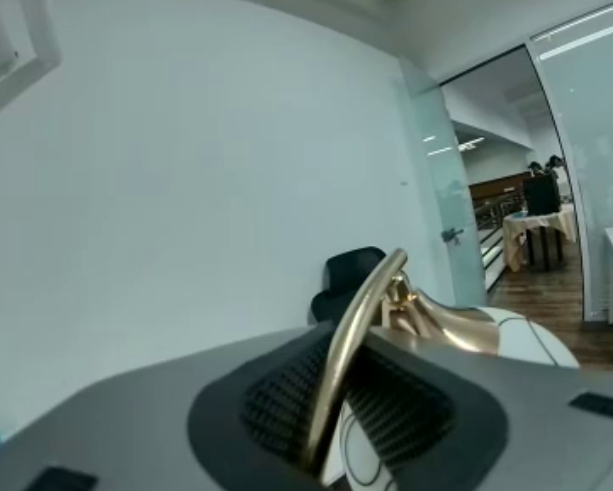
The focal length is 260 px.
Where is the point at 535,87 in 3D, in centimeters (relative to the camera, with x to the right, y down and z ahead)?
(341.4, -222.4, 245.5)

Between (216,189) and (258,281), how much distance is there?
371 mm

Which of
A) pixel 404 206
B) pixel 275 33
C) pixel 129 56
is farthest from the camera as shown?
pixel 404 206

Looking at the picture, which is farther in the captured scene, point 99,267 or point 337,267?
point 337,267

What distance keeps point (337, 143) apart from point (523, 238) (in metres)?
3.10

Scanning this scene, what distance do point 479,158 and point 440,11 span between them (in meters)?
2.87

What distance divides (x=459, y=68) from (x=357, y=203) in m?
1.57

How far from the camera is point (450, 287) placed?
1.71m

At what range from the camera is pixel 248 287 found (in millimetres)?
956

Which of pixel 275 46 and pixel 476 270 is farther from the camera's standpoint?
pixel 476 270

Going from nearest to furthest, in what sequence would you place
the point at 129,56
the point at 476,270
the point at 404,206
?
1. the point at 129,56
2. the point at 404,206
3. the point at 476,270

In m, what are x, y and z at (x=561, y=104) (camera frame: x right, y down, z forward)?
(1.747, -0.893, 1.081)

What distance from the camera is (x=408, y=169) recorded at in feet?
4.87

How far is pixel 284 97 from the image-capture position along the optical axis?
1018 millimetres

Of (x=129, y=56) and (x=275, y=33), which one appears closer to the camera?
(x=129, y=56)

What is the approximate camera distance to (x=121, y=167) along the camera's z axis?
71.6 centimetres

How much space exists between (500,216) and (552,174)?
56.14 inches

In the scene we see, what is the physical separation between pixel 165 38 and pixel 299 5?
97.8cm

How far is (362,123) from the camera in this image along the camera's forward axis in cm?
127.5

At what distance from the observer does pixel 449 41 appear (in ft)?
4.89

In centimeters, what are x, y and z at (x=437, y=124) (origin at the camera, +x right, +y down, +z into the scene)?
(102.4, -92.5, 169.4)

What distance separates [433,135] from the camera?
1.66 metres

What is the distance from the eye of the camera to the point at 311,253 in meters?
1.10
